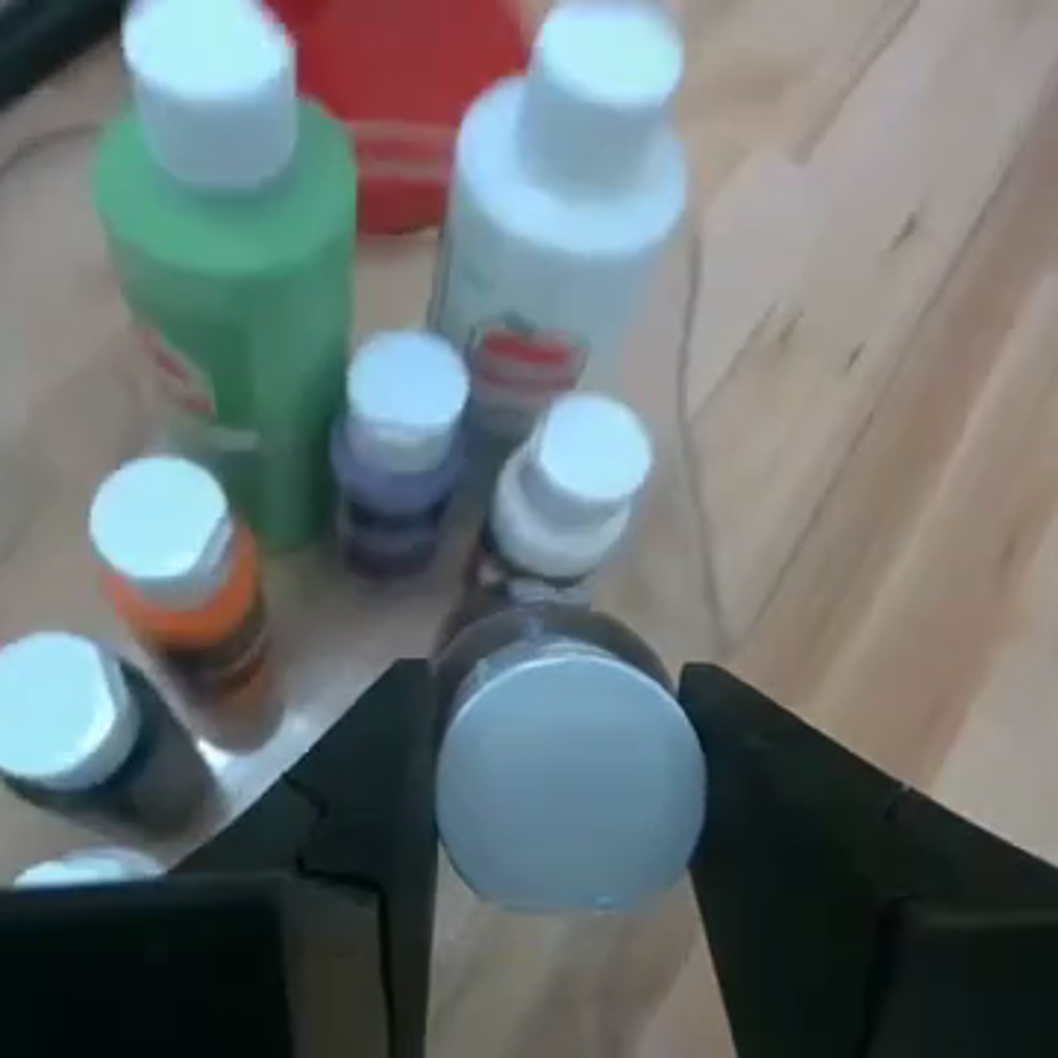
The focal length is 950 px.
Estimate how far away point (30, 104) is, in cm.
35.1
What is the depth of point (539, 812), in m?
0.089
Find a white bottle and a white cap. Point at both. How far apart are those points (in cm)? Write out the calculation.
White bottle: pixel (571, 160), depth ≈ 18.0 cm
White cap: pixel (207, 86), depth ≈ 15.2 cm
Difference across the image ≈ 6.1 cm
Depth difference = 18.0 - 15.2 = 2.8 cm
Total distance = √(difference across the image² + depth difference²) = √(6.1² + 2.8²) = 6.7 cm
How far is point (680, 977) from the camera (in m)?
0.271
